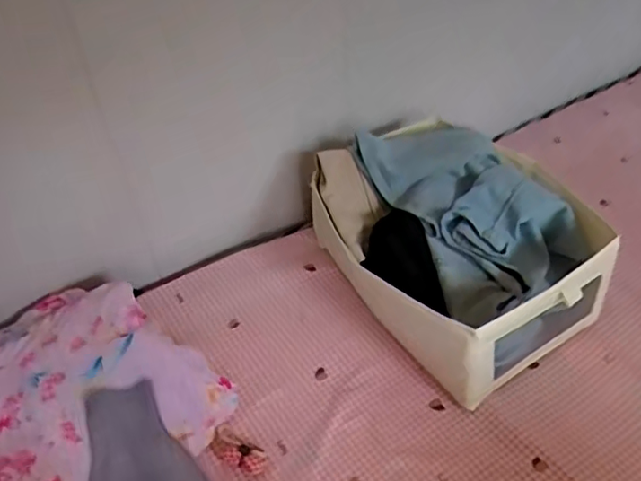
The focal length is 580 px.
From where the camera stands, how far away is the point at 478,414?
77.8cm

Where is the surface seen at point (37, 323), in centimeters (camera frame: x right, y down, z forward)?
(-39.1, 11.5, 80.5)

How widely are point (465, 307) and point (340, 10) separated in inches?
17.08

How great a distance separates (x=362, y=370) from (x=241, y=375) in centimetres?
17.4

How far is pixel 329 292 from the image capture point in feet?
3.01

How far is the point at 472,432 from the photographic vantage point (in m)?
0.76

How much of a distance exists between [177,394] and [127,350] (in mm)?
86

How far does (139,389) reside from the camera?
0.73 m

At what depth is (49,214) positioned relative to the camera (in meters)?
0.51

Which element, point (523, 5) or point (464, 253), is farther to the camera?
point (523, 5)

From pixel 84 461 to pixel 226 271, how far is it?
1.148 ft

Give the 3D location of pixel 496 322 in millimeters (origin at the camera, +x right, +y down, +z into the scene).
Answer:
(210, 98, 694)

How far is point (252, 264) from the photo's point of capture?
95.0cm

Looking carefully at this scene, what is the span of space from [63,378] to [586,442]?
67.5 centimetres

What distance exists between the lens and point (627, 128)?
50.09 inches

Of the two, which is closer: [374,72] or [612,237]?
[612,237]

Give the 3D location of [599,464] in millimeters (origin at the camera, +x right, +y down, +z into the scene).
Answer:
(350, 282, 733)

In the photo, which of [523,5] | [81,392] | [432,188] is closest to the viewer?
[81,392]

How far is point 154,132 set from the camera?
1.366 ft

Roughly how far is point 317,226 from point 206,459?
0.44 meters

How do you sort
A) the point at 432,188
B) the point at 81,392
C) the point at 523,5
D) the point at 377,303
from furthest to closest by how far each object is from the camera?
1. the point at 523,5
2. the point at 432,188
3. the point at 377,303
4. the point at 81,392

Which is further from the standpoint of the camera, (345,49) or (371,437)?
(345,49)

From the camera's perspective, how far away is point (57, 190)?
0.47m
